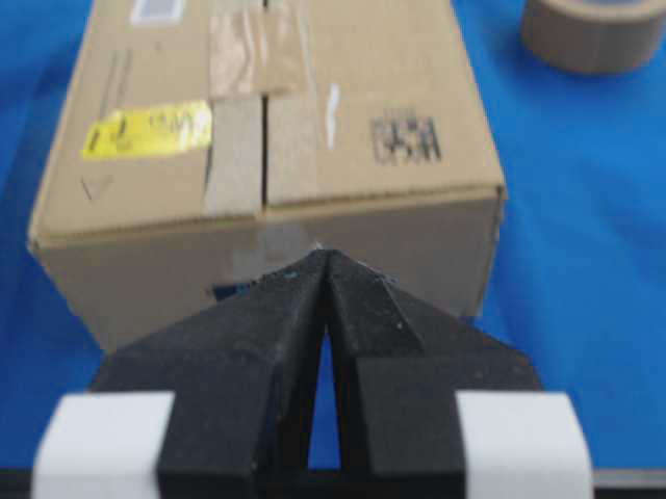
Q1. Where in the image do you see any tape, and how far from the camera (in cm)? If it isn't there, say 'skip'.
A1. (255, 47), 34.8 cm

